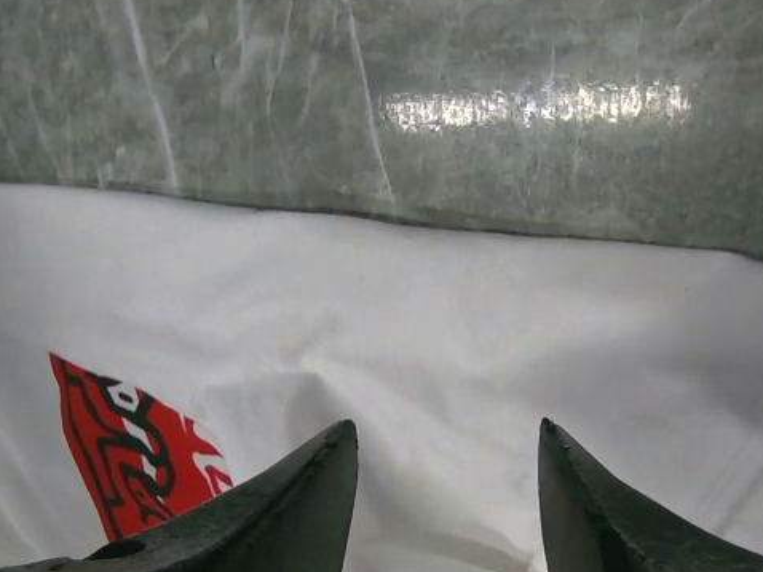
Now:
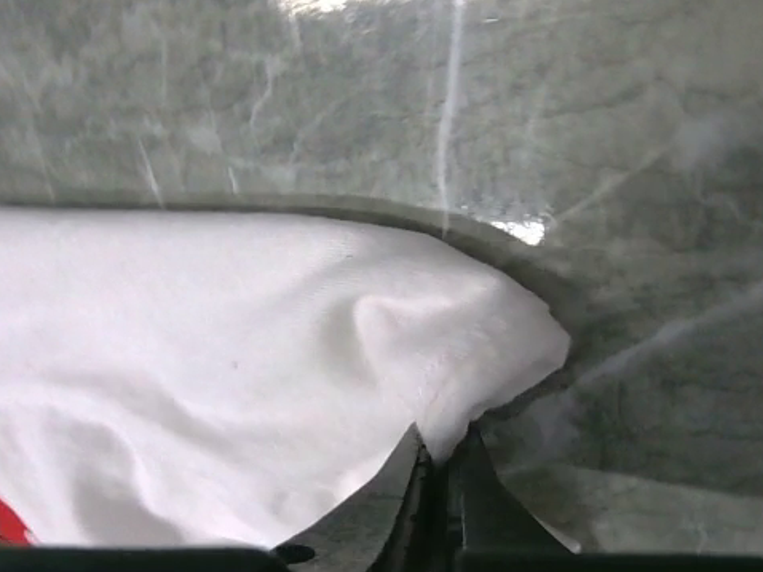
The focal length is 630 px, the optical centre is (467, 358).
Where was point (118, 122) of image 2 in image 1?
[539, 32]
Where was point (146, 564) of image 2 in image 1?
on the gripper
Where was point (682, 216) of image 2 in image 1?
out of view
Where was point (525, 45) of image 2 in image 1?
out of view
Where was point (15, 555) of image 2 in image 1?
on the gripper
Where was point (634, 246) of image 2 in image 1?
out of view
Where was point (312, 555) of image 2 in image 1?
on the gripper
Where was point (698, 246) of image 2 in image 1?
out of view
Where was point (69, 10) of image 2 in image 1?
out of view
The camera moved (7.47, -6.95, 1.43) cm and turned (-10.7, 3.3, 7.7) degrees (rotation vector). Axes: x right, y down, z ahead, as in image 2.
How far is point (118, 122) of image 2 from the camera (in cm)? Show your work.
In image 1: (539, 32)
Lens distortion: small
Without the rotation = (539, 32) rotated by (10.7, -3.3, -7.7) degrees = (451, -139)
Parallax in x = 451 − 118 = 333 px
Pixels from centre = 451 − 467 = -16 px
Depth = (focal length × move right − pixels from centre × move ahead) / parallax = (630 × 7.47 − (-16) × 1.43) / 333 = (4706.1 − (-22.88)) / 333 = 4728.98 / 333 = 14.2 cm
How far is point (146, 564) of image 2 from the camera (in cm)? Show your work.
In image 1: it moves with the camera, so can't triangulate
Depth ≈ 3.4 cm
